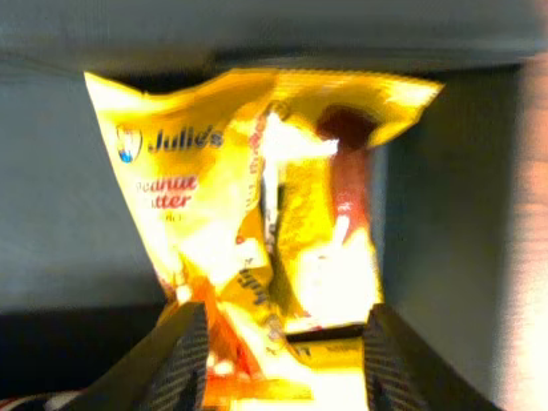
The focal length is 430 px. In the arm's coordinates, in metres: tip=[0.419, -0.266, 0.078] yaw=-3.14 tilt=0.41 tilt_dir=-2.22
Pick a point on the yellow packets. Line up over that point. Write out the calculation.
Yellow packets: pixel (198, 185)
Going straight down, the gripper lands at: (243, 259)
Gap right in the picture ≈ -0.014 m
Gap up in the picture ≈ 0.025 m
Picture right, in the arm's axes = (cos(yaw), sin(yaw)) = (cos(-3.14), sin(-3.14)) = (-1.000, -0.002)
Picture up, in the arm's axes = (-sin(yaw), cos(yaw)) = (0.002, -1.000)
Move = gap right × picture right + gap up × picture up = -0.014 × (-1.000, -0.002) + 0.025 × (0.002, -1.000) = (0.014, -0.025) m
New position = tip + move = (0.419, -0.266) + (0.014, -0.025) = (0.433, -0.291) m
Distance to move = √(0.014² + (-0.025)²) = 0.029 m
Lined up already (within 0.02 m)? 0.029 ≥ 0.02, so no
